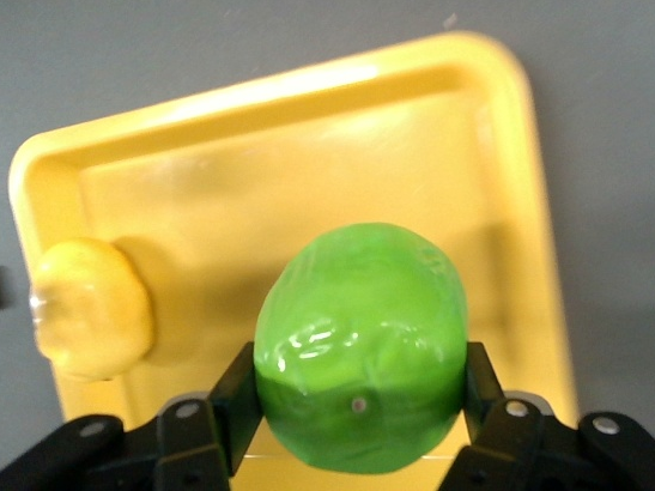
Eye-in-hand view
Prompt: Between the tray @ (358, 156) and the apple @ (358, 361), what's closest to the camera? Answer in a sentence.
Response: The tray @ (358, 156) and the apple @ (358, 361) differ in depth, and the closer of them is the apple.

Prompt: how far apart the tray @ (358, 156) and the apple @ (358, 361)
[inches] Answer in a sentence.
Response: distance from the tray @ (358, 156) to the apple @ (358, 361) is roughly 6.0 in

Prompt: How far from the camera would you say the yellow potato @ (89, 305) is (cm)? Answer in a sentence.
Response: The distance between the lens and the yellow potato @ (89, 305) is 27.1 cm.

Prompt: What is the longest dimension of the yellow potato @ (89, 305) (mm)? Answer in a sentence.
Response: A ruler laid along the yellow potato @ (89, 305) would read about 87 mm.

